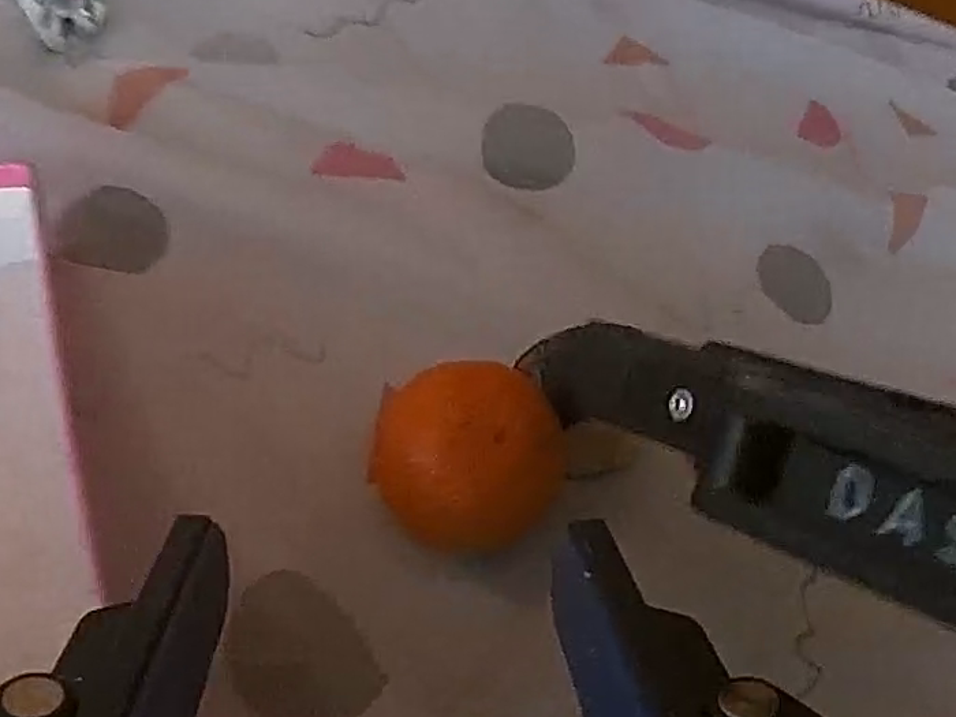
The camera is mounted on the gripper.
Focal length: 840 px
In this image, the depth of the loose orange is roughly 15.6cm.
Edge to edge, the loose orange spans 3.9cm.
